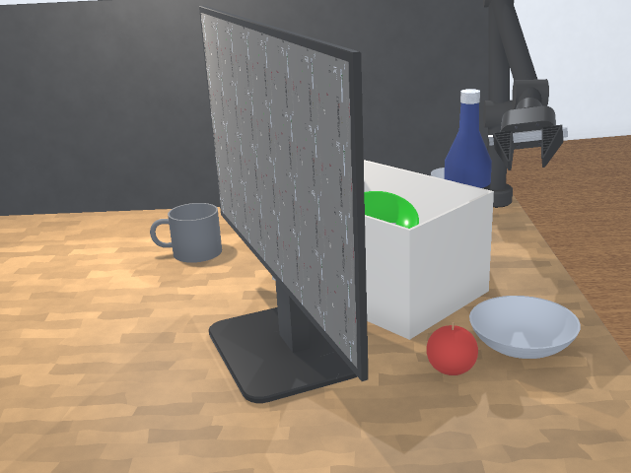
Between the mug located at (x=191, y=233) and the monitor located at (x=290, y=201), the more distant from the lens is the mug.
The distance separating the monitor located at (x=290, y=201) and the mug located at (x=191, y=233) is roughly 19.1 inches.
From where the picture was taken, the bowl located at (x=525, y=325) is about 41.9 inches away.
